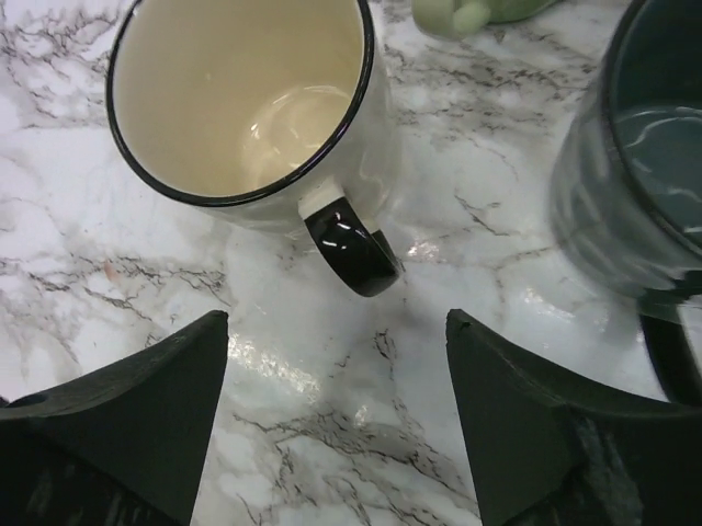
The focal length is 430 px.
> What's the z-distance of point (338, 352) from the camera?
19.6 centimetres
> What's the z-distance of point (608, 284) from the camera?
16.2 centimetres
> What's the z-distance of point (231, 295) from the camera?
21.3 centimetres
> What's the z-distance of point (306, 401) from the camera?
19.7 centimetres
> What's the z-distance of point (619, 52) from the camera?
10.1 centimetres
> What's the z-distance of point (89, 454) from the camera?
7.0 centimetres
